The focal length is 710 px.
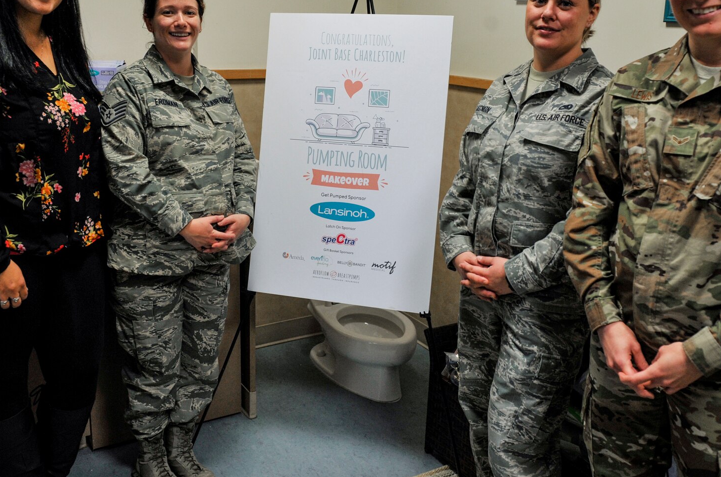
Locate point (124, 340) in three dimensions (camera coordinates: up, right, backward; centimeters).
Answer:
(-30, -70, -214)

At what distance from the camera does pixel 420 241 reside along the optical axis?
2.21m

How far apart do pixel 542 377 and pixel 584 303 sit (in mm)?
330

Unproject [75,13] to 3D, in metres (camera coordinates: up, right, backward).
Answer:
(0.59, -0.74, -1.86)

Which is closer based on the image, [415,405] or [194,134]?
[194,134]

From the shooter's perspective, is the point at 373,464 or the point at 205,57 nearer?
the point at 373,464

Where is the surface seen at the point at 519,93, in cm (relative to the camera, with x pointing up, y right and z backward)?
(35, 39, -173)

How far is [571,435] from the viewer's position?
203 cm

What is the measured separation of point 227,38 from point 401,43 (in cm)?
107

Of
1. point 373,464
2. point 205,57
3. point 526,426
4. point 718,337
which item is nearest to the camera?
point 718,337

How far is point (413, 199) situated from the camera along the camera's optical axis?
86.2 inches

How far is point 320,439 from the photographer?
8.43ft

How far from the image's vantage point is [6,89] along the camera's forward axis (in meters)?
1.69

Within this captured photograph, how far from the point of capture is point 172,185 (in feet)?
6.64

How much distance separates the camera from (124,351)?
7.78ft

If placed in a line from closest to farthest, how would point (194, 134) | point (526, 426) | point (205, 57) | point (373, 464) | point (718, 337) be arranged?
point (718, 337) < point (526, 426) < point (194, 134) < point (373, 464) < point (205, 57)

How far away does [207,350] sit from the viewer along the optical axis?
2.27 m

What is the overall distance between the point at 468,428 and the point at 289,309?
1.34m

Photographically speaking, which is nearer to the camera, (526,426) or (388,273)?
(526,426)

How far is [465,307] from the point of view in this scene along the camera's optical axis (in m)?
1.87

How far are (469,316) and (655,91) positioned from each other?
779 mm

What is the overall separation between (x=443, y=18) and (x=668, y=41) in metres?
0.68

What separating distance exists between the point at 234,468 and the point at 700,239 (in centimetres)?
172
